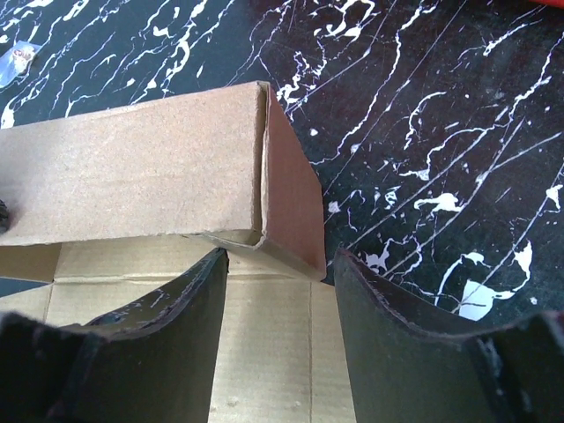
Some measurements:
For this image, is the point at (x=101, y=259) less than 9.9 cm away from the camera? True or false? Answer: false
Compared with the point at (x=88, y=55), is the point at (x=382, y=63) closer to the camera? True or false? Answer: true
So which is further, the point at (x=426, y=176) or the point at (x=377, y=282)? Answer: the point at (x=426, y=176)
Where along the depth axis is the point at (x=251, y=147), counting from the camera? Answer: about 10.1 cm
